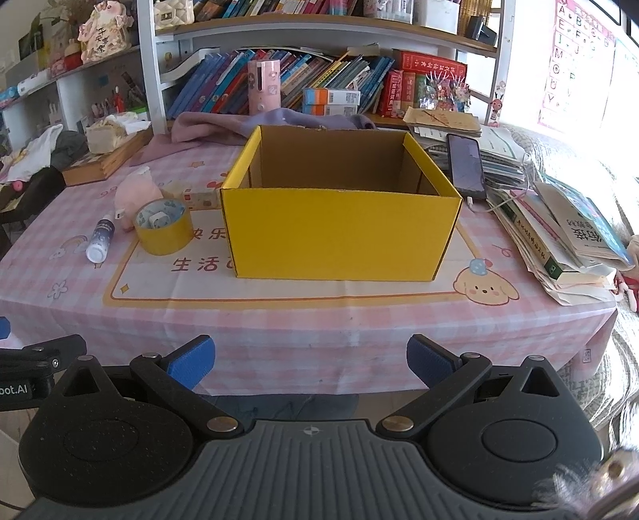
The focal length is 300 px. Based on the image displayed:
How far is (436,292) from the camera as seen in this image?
1.095 feet

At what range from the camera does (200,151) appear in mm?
640

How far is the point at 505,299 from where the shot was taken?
32.6 centimetres

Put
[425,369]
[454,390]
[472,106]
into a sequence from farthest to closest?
[472,106], [425,369], [454,390]

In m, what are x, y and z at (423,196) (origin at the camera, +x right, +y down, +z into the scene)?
(0.108, -0.067, 0.265)

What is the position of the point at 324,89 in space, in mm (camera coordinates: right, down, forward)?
(36, -458, 673)

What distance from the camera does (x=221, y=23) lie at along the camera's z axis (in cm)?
54.6

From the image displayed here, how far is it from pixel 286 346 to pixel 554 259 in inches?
15.52

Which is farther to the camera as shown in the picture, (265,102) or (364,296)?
(265,102)

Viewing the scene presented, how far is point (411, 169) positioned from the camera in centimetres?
40.5

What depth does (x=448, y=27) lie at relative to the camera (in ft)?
1.658

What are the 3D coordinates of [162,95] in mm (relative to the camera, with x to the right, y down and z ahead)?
(-407, -475, 653)

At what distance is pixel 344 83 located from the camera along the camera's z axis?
0.700 meters

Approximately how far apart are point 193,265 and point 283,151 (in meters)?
0.216

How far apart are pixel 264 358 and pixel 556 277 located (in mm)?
427

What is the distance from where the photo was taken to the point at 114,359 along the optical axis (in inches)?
13.98

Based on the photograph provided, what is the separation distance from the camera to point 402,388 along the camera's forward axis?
0.395 metres

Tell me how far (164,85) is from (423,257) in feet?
2.574

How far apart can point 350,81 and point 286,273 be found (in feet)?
2.108

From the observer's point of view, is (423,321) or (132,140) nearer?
(423,321)

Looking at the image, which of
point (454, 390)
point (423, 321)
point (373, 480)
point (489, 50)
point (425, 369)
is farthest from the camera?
point (489, 50)

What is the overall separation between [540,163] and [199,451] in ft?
3.857

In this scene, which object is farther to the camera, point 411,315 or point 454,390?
point 411,315
